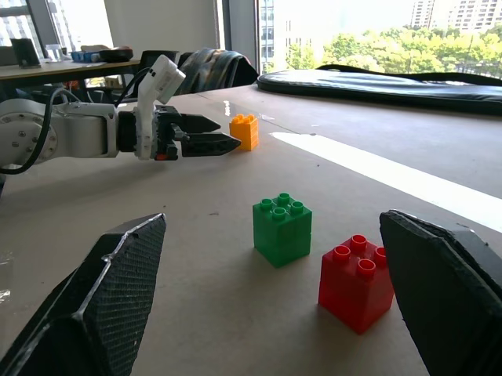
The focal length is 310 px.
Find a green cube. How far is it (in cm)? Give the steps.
Pixel: (281, 218)
Edge pixels: (281, 193), (283, 265)
Apparent span = √((283 - 281)² + (265 - 193)²) = 72 px
True span ≈ 5.2 cm
Distance = focal length × true span / apparent span = 310 × 5.2 / 72 = 22.4 cm
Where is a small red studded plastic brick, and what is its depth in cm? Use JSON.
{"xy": [356, 291], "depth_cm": 16.2}
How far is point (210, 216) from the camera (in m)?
0.282
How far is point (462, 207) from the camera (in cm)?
27.0
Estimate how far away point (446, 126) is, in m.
0.456
